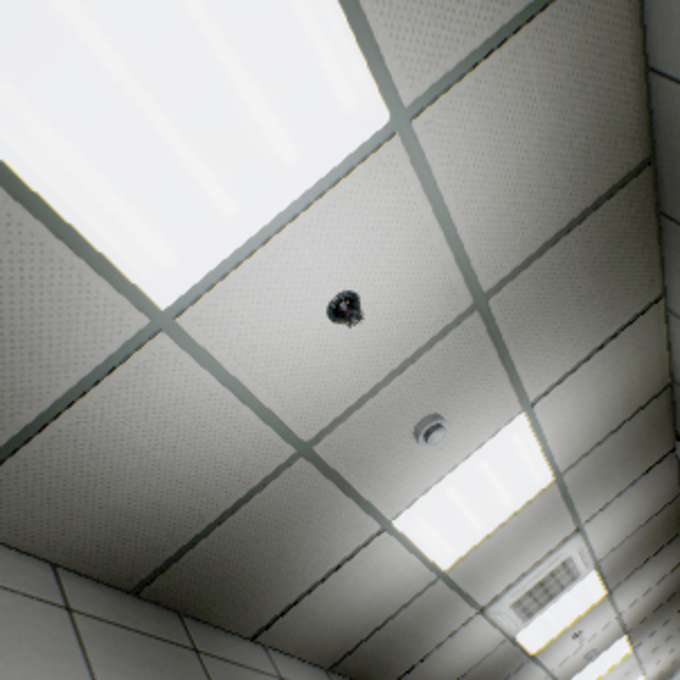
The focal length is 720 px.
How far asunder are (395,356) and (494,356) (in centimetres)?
63

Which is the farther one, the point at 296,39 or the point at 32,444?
the point at 32,444

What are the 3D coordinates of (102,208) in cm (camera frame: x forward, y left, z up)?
(208, 65, 35)

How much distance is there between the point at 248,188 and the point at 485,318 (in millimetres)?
1404

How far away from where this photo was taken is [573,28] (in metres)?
2.56

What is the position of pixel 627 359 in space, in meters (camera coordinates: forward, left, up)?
(4.14, -1.69, -0.13)

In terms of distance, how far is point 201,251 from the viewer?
91.0 inches

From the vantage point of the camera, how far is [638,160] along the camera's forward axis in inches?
124

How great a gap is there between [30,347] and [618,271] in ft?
8.84

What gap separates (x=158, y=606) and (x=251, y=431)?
1048 millimetres

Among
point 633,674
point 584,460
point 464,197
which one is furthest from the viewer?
point 633,674

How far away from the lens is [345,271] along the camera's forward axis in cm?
266

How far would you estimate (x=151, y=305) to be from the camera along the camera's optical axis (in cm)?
234

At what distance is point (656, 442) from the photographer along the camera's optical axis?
513 cm

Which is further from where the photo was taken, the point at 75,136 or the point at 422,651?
the point at 422,651

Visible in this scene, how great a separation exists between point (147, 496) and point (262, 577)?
3.28ft

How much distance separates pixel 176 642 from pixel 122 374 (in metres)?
1.41

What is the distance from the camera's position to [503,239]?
9.83ft

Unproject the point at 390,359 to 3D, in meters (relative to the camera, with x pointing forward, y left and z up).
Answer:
(3.06, -0.22, -0.10)

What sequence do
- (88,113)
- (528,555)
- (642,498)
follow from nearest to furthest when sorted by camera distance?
(88,113) < (528,555) < (642,498)

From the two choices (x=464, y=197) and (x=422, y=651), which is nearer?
(x=464, y=197)

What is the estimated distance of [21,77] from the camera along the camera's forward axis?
181 centimetres

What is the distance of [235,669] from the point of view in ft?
11.1
